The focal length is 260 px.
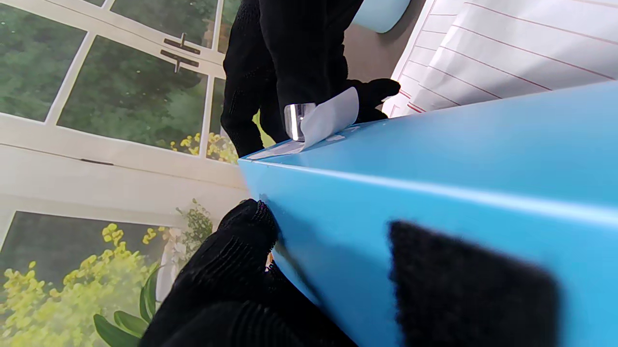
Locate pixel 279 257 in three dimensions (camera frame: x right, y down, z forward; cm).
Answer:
(-0.9, 3.1, 11.2)

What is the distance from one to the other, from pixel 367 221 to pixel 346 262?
0.018 metres

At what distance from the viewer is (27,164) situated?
1.131ft

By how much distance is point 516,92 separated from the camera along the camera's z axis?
185mm

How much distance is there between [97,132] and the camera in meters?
0.403

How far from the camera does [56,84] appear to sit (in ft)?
1.310

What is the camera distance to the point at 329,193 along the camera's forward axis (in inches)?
2.64

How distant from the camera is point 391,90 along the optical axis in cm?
18.9

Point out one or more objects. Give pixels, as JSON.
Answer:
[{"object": "white label", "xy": [328, 118]}]

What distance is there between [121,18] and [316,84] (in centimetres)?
59.2

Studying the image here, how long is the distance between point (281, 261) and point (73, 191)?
39.4 cm

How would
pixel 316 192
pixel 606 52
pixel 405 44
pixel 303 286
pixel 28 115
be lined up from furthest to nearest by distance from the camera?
1. pixel 28 115
2. pixel 405 44
3. pixel 606 52
4. pixel 303 286
5. pixel 316 192

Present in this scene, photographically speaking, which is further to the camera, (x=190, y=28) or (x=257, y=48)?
(x=190, y=28)

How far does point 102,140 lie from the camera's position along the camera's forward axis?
40.2cm

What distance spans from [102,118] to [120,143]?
50 mm

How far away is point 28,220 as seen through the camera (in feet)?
1.061

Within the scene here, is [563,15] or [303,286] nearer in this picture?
[303,286]

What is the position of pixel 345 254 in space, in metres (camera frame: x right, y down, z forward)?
(0.011, 0.018, 0.070)
